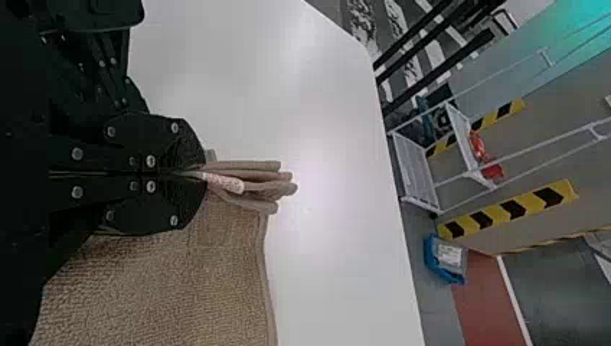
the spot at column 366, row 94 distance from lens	60 centimeters.
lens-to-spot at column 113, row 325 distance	21 centimeters.
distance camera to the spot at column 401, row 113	260 centimeters.
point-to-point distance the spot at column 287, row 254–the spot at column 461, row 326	196 centimeters.
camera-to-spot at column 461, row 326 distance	185 centimeters.
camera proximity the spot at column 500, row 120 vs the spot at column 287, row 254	The spot at column 287, row 254.
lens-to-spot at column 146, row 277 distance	23 centimeters.
